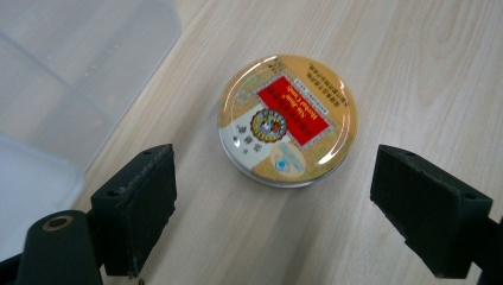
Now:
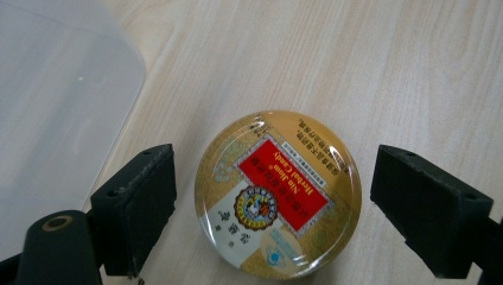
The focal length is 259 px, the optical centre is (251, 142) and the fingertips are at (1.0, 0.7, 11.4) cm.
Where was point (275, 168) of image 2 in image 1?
[287, 98]
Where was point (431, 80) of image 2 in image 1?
[421, 56]
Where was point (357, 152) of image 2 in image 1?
[358, 99]
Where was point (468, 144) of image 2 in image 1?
[450, 106]
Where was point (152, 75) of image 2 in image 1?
[186, 32]
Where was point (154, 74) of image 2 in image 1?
[188, 31]
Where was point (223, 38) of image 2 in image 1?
[249, 10]
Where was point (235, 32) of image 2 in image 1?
[259, 6]
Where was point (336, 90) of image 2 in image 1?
[340, 57]
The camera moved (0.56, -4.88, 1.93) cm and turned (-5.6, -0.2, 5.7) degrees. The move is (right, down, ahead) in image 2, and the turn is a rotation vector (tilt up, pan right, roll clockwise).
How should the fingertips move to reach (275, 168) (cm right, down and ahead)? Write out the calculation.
Match in image 1: (287, 98)
Lens distortion: small
Without the rotation = (287, 98) rotated by (5.6, 0.2, -5.7) degrees = (283, 68)
Shift in y = 68 - 168 = -100 px
Pixels from centre = 68 - 142 = -74 px
Depth = (focal length * move down - pixels from centre * move ahead) / shift = (259 * (-4.88) - (-74) * 1.93) / (-100) = (-1263.92 - (-142.82)) / (-100) = -1121.1 / (-100) = 11.2 cm
Right of the camera = (x - centre x) * depth / focal length = (275 - 251) * 11.2 / 259 = 1.0 cm
Down from the camera = (y - centre y) * depth / focal length = (168 - 142) * 11.2 / 259 = 1.1 cm
From the fingertips = (right, down, depth) - fingertips = (1.0, 1.1, 11.2) - (1.0, 0.7, 11.4) = (0.0, 0.4, -0.2) cm
Between the fingers? yes
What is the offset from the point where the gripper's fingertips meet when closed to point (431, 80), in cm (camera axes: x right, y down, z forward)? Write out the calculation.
Match in image 1: (421, 56)
Lens distortion: small
Without the rotation = (421, 56) rotated by (5.6, 0.2, -5.7) degrees = (418, 9)
Shift in y = 9 - 80 = -71 px
Pixels from centre = 9 - 142 = -133 px
Depth = (focal length * move down - pixels from centre * move ahead) / shift = (259 * (-4.88) - (-133) * 1.93) / (-71) = (-1263.92 - (-256.69)) / (-71) = -1007.23 / (-71) = 14.2 cm
Right of the camera ~ 10.0 cm
Down from the camera ~ -3.5 cm
From the fingertips = (right, down, depth) - fingertips = (10.0, -3.5, 14.2) - (1.0, 0.7, 11.4) = (9.0, -4.2, 2.8) cm
Between the fingers? no
